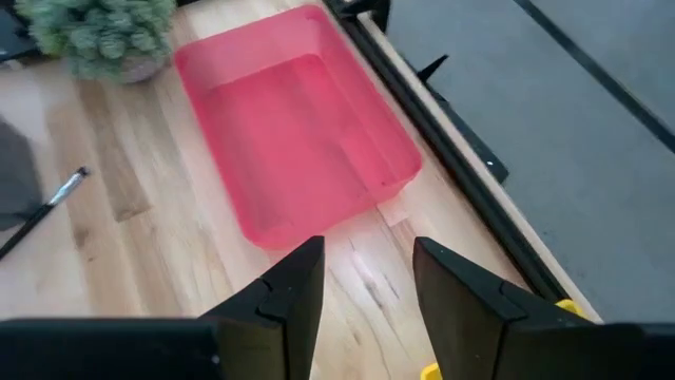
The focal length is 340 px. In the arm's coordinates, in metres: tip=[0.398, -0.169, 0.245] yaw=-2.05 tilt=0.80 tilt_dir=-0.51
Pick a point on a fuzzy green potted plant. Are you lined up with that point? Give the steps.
Fuzzy green potted plant: at (107, 33)
Where the gripper would land, going straight down: (342, 321)
Error right in the picture ≈ -0.241 m
Error up in the picture ≈ 0.261 m
Picture right, in the arm's axes = (cos(yaw), sin(yaw)) = (cos(-2.05), sin(-2.05)) = (-0.461, -0.887)
Picture up, in the arm's axes = (-sin(yaw), cos(yaw)) = (0.887, -0.461)
Move = error right · picture right + error up · picture up = -0.241 · (-0.461, -0.887) + 0.261 · (0.887, -0.461) = (0.343, 0.093) m
New position = tip + move = (0.398, -0.169) + (0.343, 0.093) = (0.741, -0.076) m
Length of the move = √(0.343² + 0.093²) = 0.355 m
Lined up (within 0.02 m)? 0.355 ≥ 0.02, so no
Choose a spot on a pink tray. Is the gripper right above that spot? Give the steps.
Pink tray: at (314, 153)
Where the gripper would land, going straight down: (342, 321)
Error right in the picture ≈ -0.033 m
Error up in the picture ≈ 0.189 m
Picture right, in the arm's axes = (cos(yaw), sin(yaw)) = (cos(-2.05), sin(-2.05)) = (-0.461, -0.887)
Picture up, in the arm's axes = (-sin(yaw), cos(yaw)) = (0.887, -0.461)
Move = error right · picture right + error up · picture up = -0.033 · (-0.461, -0.887) + 0.189 · (0.887, -0.461) = (0.183, -0.058) m
New position = tip + move = (0.398, -0.169) + (0.183, -0.058) = (0.581, -0.227) m
Length of the move = √(0.183² + (-0.058)²) = 0.192 m
Lined up (within 0.02 m)? 0.192 ≥ 0.02, so no
